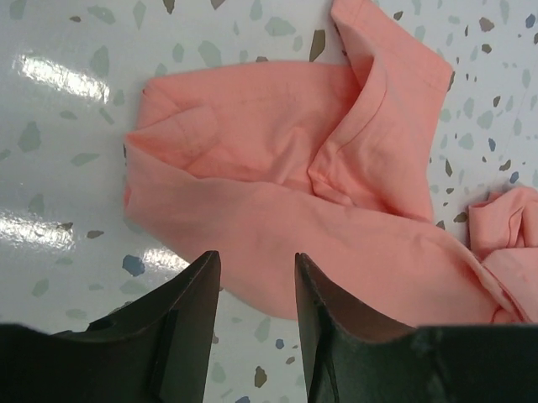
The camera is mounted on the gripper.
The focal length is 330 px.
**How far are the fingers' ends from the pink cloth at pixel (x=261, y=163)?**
Roughly 0.101 m

